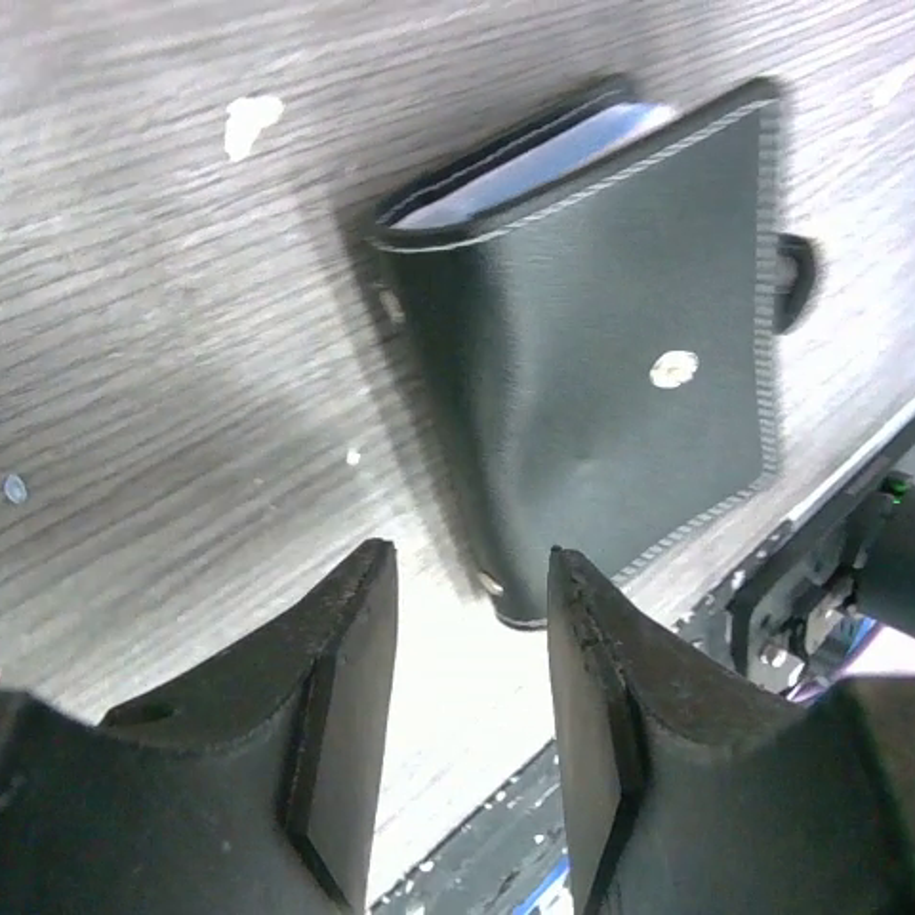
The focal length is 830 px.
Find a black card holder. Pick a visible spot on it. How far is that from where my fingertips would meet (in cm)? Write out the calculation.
Where the fingertips would meet: at (468, 561), depth ≈ 14.9 cm
Black card holder: at (597, 300), depth ≈ 14.7 cm
Ahead = object depth - fingertip depth = 14.7 - 14.9 = -0.2 cm
Right of the fingertips ≈ 2.3 cm
Down from the fingertips ≈ -4.7 cm
Straight-line distance = √(ahead² + right² + down²) = √((-0.2)² + 2.3² + (-4.7)²) = 5.2 cm
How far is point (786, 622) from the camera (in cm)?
33.2
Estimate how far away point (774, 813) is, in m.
0.04
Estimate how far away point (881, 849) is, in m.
0.03
